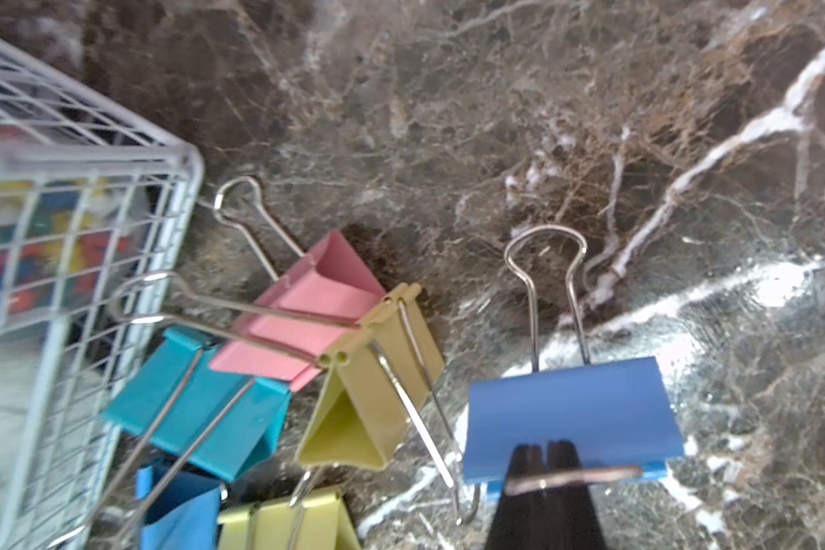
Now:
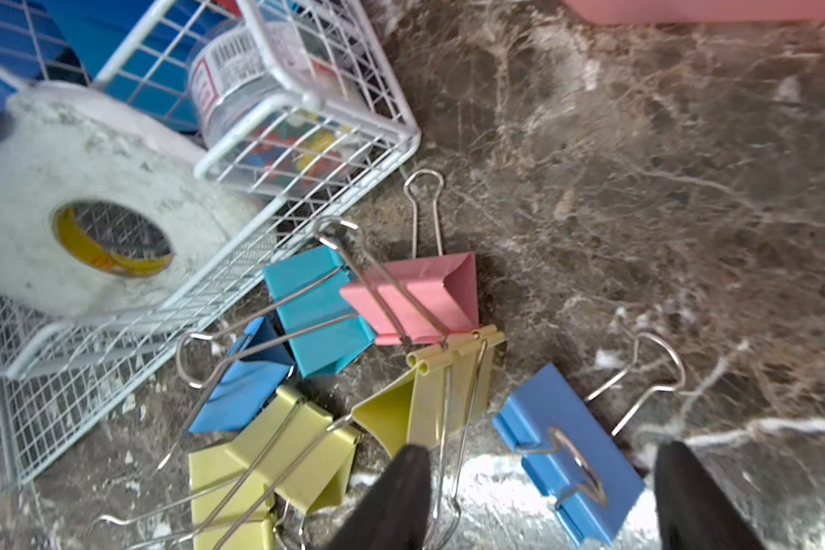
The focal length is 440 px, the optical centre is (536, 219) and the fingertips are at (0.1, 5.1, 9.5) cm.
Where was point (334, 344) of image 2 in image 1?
[248, 426]
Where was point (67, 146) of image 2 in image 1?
out of view
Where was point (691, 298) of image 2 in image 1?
[562, 123]
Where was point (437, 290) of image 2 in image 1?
[316, 285]
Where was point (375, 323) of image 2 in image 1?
[279, 372]
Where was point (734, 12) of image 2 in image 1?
out of view
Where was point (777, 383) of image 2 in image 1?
[668, 144]
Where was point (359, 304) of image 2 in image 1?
[244, 363]
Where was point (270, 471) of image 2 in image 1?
out of view
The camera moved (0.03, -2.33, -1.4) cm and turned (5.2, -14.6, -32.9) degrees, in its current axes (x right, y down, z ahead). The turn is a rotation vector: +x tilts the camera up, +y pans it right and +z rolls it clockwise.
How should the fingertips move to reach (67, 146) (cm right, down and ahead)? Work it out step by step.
In image 1: out of view, so can't triangulate
Depth by eye ≈ 16.2 cm
Right of the camera ≈ -17.3 cm
Down from the camera ≈ -2.5 cm
Offset = (right, down, depth) − fingertips = (-17.3, -2.5, 16.2) − (0.1, 5.1, 9.5) = (-17.4, -7.6, 6.7) cm
Is that point where the fingertips would close? no
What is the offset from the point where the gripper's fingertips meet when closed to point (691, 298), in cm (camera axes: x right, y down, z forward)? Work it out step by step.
In image 1: (562, 123)
Lens distortion: small, but non-square pixels can throw off triangulation
Depth by eye ≈ 15.2 cm
Right of the camera ≈ 5.3 cm
Down from the camera ≈ 2.5 cm
Offset = (right, down, depth) − fingertips = (5.3, 2.5, 15.2) − (0.1, 5.1, 9.5) = (5.2, -2.6, 5.7) cm
Is that point where the fingertips would close? no
